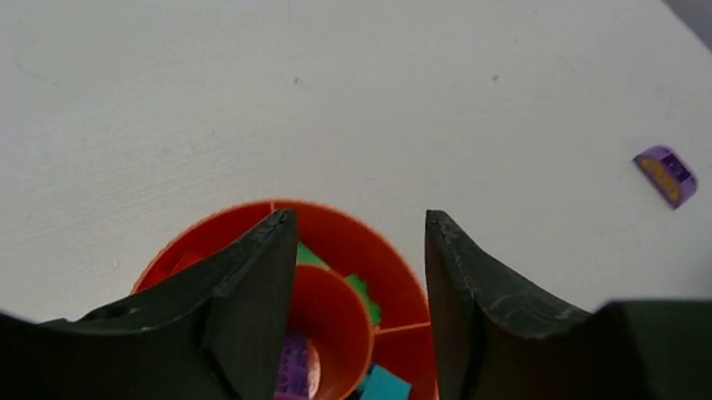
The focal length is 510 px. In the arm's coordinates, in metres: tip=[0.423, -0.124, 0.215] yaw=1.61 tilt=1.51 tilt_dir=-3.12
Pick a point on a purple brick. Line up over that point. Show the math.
Purple brick: at (296, 396)
Going straight down, the gripper lands at: (261, 376)
Error right in the picture ≈ 0.008 m
Error up in the picture ≈ -0.026 m
Picture right, in the arm's axes = (cos(yaw), sin(yaw)) = (cos(1.61), sin(1.61)) = (-0.039, 0.999)
Picture up, in the arm's axes = (-sin(yaw), cos(yaw)) = (-0.999, -0.039)
Move = error right × picture right + error up × picture up = 0.008 × (-0.039, 0.999) + (-0.026) × (-0.999, -0.039) = (0.026, 0.009) m
Goal = tip + move = (0.423, -0.124) + (0.026, 0.009) = (0.449, -0.115) m
Distance to move = √(0.026² + 0.009²) = 0.028 m
Lined up already (within 0.02 m)? 0.028 ≥ 0.02, so no
